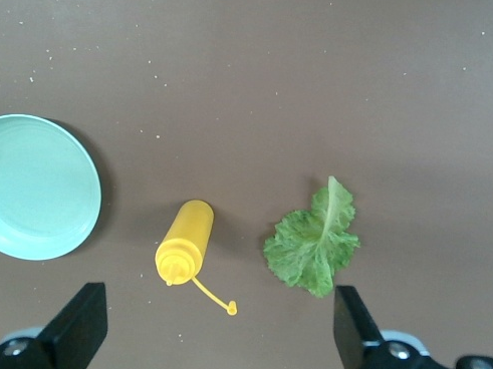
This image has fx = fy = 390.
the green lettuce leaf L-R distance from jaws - 0.096 m to the right
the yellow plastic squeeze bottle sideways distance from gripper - 0.053 m to the left
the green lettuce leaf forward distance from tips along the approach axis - 0.331 m
